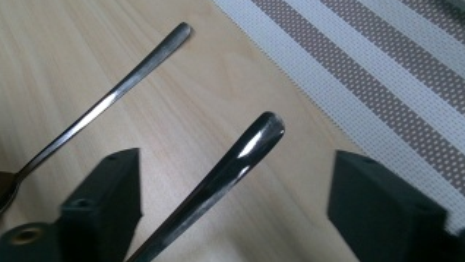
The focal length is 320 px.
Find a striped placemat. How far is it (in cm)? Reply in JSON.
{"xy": [397, 62], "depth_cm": 13.7}
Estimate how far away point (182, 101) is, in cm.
16.8
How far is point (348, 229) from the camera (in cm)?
8.6
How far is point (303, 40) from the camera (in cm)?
15.4
